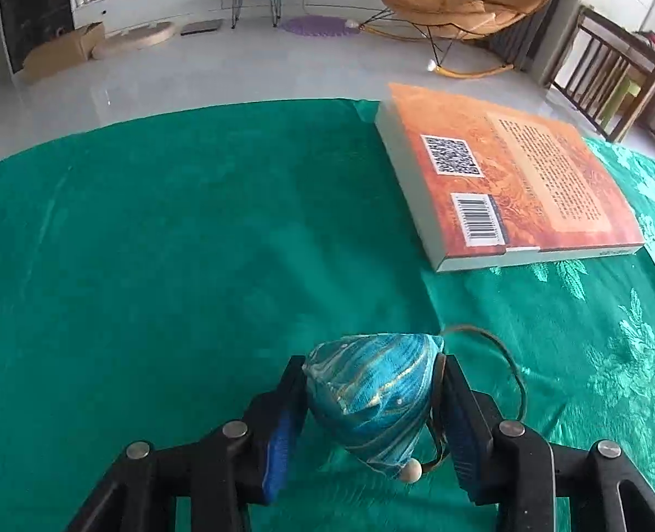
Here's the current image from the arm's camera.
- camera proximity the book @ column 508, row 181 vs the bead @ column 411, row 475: bead
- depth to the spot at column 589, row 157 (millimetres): 228
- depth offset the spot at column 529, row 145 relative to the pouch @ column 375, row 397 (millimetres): 128
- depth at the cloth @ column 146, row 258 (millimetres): 170
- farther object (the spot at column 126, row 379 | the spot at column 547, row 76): spot at column 547, row 76
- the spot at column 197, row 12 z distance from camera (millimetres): 1754
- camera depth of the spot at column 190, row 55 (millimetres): 1543
